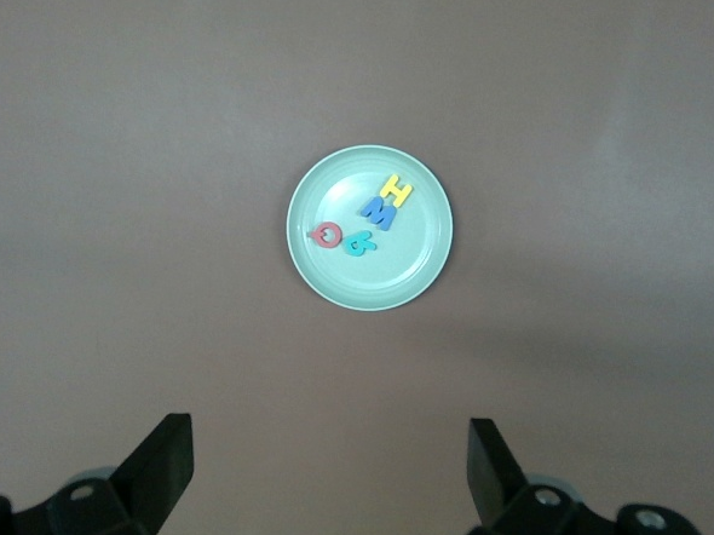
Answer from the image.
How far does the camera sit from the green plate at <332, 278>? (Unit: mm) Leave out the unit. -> 593
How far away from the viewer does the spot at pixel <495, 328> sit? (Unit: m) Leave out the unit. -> 0.600
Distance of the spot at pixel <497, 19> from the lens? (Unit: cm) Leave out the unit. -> 54.6
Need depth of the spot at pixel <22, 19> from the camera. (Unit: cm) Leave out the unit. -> 57.6
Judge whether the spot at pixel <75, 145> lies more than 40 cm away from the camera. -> yes
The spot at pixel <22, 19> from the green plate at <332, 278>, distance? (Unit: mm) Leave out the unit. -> 498
